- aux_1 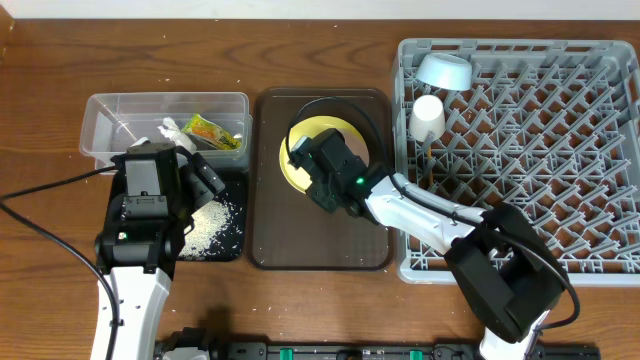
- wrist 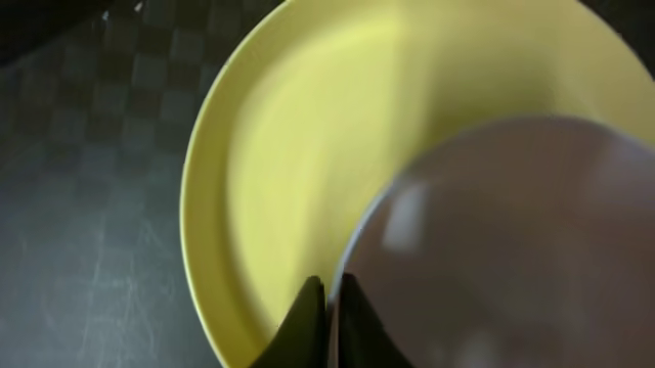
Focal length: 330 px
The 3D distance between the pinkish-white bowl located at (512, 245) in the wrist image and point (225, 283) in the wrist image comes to 3.9 inches.
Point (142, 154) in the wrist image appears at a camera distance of 4.9 inches.
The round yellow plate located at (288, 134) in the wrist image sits 5.0 inches from the camera.
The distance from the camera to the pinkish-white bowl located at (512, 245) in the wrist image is 4.4 inches.
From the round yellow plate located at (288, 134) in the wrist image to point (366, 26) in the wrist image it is 2.0 inches.
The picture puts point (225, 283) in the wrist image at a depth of 4.5 inches.
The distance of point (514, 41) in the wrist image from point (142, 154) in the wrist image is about 5.9 inches.
